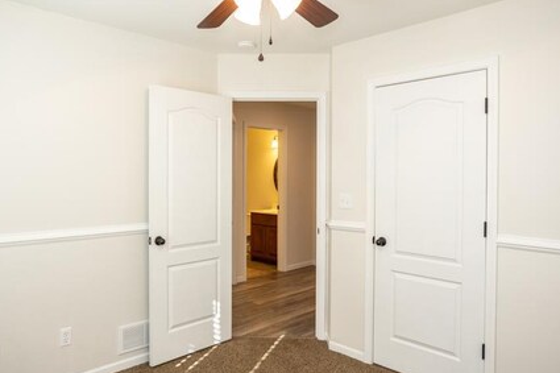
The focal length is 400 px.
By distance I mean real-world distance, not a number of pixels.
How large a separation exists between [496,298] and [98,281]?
261 centimetres

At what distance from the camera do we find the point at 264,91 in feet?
11.4

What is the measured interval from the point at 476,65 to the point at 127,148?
2.45m

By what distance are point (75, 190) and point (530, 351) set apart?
9.80 ft

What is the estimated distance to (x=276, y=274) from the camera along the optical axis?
577 cm

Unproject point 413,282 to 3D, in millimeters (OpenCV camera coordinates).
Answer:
(932, 674, 2911)

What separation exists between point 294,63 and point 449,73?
1295 mm

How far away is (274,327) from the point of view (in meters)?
3.81

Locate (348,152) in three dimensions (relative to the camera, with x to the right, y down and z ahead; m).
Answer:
(0.54, -0.28, 3.25)

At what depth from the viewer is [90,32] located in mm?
2704

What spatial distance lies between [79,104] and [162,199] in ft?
2.89

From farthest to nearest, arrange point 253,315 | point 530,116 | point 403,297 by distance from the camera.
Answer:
point 253,315
point 403,297
point 530,116

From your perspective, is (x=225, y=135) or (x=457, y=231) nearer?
(x=457, y=231)

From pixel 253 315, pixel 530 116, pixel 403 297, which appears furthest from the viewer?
pixel 253 315

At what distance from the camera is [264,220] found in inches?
250

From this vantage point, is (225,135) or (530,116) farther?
(225,135)

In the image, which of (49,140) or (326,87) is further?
(326,87)

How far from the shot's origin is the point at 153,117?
2944 millimetres

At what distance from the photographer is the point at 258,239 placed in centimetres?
646

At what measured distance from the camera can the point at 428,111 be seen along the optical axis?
110 inches

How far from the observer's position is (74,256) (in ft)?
8.81

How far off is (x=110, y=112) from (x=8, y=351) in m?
1.64

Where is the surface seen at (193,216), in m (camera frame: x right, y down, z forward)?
(-0.70, 0.24, 3.20)
